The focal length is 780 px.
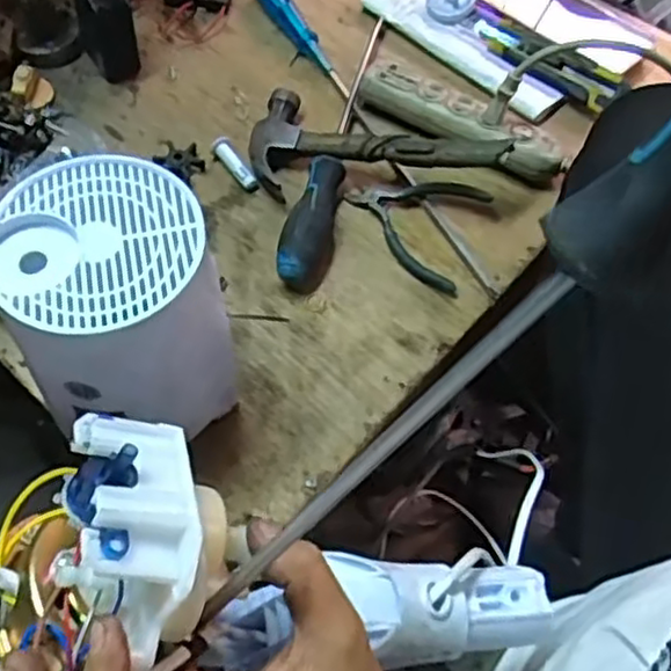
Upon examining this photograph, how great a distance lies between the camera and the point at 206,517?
311 millimetres

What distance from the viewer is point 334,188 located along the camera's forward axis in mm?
587

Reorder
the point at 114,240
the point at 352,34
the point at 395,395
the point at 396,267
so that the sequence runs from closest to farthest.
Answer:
the point at 114,240 → the point at 395,395 → the point at 396,267 → the point at 352,34

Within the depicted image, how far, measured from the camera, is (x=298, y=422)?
0.519 m

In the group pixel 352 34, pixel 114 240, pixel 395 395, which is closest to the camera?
pixel 114 240

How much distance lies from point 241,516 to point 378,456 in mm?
263

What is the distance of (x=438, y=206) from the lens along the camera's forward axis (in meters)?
0.613

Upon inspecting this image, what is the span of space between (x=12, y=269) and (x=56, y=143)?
0.831 ft

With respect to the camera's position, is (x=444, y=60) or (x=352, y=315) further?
(x=444, y=60)

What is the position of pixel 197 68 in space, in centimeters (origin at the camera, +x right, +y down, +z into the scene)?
(-12.4, -24.0, 67.5)

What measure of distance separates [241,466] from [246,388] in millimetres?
53

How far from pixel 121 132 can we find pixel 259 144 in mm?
125

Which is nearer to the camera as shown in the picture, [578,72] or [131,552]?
[131,552]

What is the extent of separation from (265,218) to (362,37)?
23.7 cm

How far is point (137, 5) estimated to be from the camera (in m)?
0.702

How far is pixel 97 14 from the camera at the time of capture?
24.08 inches

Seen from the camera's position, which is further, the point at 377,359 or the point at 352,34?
the point at 352,34

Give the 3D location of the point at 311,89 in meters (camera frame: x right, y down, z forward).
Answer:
(-0.021, -0.217, 0.665)

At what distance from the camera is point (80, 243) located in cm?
38.9

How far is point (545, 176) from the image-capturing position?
24.54 inches

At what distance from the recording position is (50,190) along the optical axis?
0.398 metres

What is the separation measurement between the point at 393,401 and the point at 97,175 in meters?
0.244

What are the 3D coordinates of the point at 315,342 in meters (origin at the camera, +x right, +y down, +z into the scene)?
(-0.014, 0.004, 0.550)
